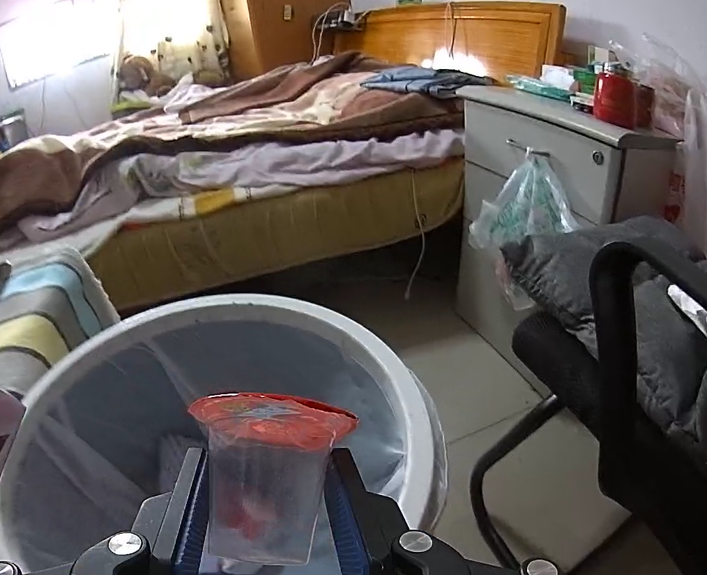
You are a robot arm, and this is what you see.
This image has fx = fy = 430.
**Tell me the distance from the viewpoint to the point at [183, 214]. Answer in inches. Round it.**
30 in

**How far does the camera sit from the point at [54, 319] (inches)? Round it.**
12 in

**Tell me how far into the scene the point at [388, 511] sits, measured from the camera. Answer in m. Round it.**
0.09 m

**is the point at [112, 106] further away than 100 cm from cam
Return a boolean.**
True

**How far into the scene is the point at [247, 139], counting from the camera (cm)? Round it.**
92 cm

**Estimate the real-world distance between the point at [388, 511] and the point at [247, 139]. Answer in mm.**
950 mm

